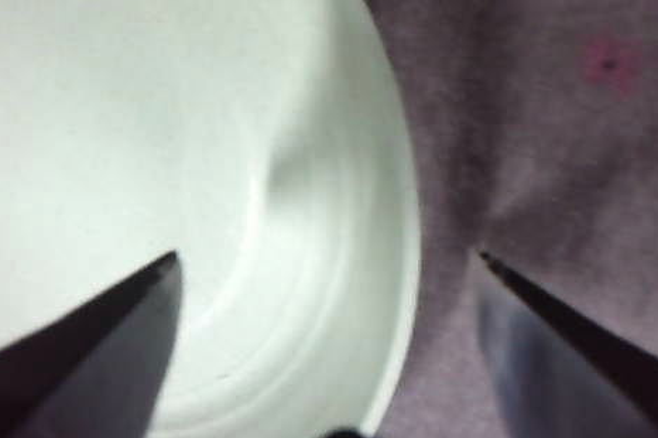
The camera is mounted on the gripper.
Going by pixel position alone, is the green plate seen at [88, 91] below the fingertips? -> no
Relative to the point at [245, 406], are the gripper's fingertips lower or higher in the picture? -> higher
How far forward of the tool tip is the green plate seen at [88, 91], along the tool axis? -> 5 cm
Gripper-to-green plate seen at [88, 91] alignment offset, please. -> left 7 cm / up 2 cm
